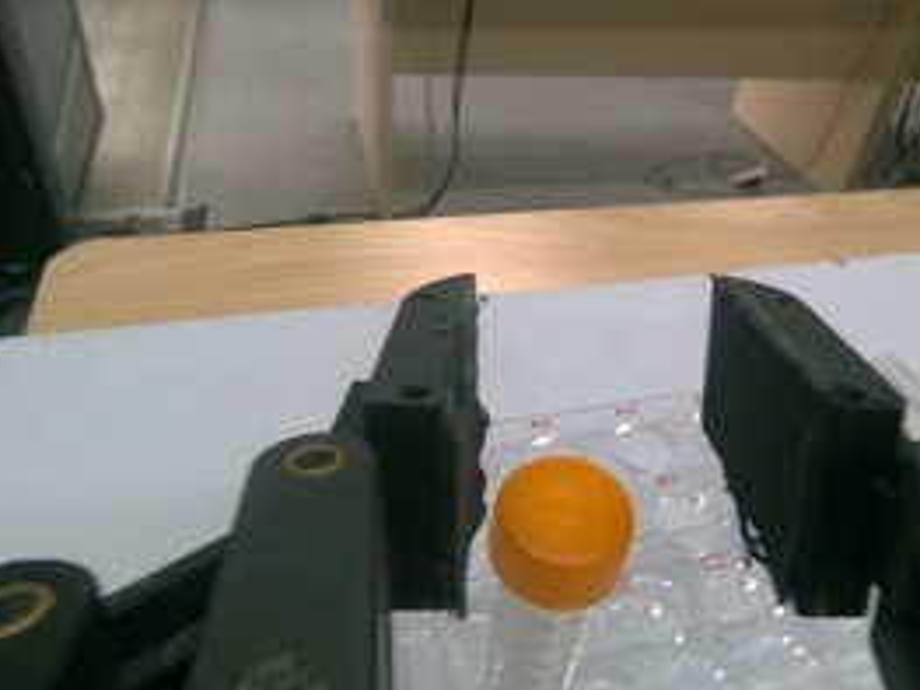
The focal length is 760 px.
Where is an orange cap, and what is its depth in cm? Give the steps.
Pixel: (561, 520)
Edges: (561, 457), (561, 607)
Size in the image = 607 - 457 = 150 px
True size: about 2.2 cm
Distance = focal length * true size / size in the image = 760 * 2.2 / 150 = 11.1 cm
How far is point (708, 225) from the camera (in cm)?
46.5
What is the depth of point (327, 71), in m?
2.314
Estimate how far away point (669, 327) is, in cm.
34.8
